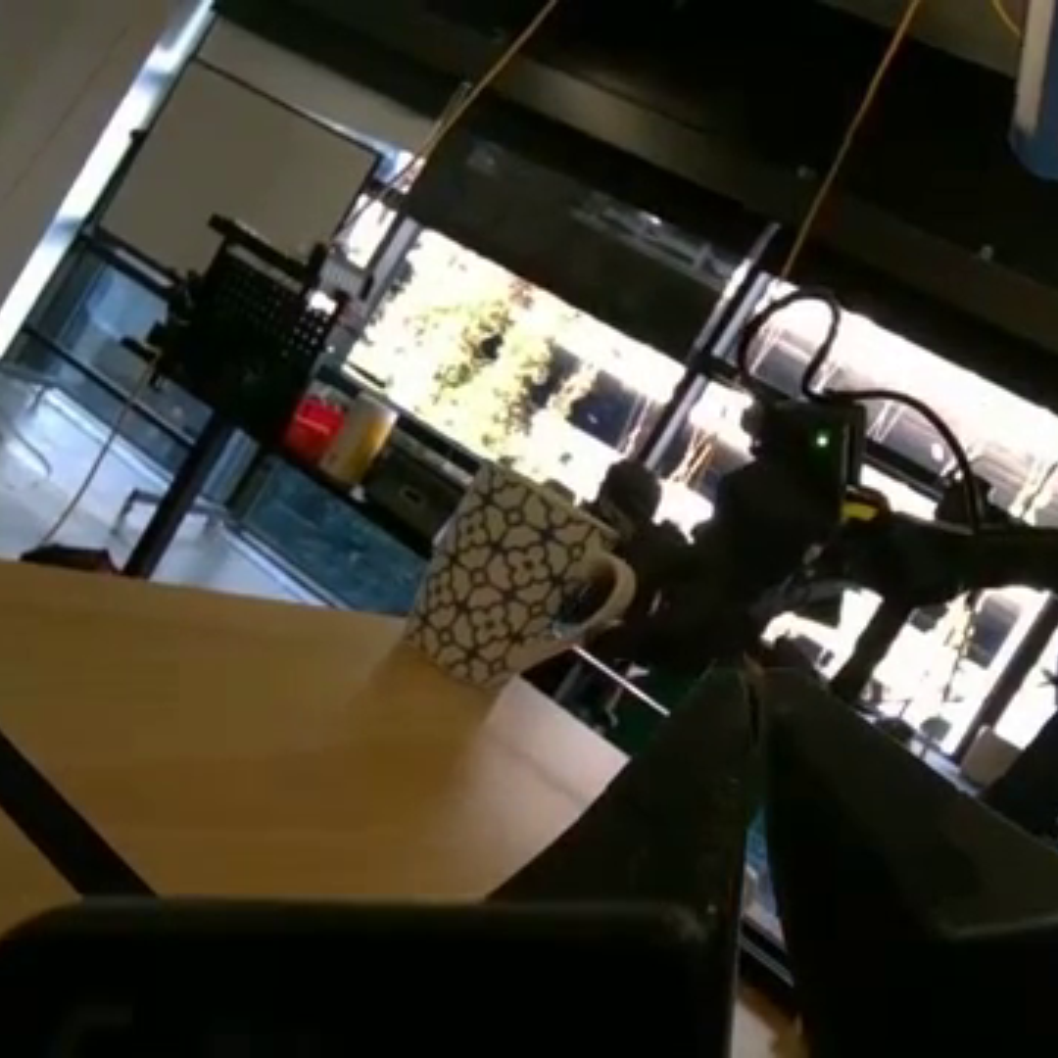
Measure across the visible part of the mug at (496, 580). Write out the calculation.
Real size ≈ 9.2 cm
Opposite edges: (437, 544), (587, 636)
Size in pixels = √((587 − 437)² + (636 − 544)²) = 176 px
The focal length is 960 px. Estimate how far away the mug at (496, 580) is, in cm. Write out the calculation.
Depth = focal length × real size / size in pixels = 960 × 9.2 / 176 = 50.2 cm
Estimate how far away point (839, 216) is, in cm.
317.9
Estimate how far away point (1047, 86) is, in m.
2.40
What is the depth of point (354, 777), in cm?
32.0
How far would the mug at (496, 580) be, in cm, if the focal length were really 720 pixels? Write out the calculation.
Depth = focal length × real size / size in pixels = 720 × 9.2 / 176 = 37.6 cm
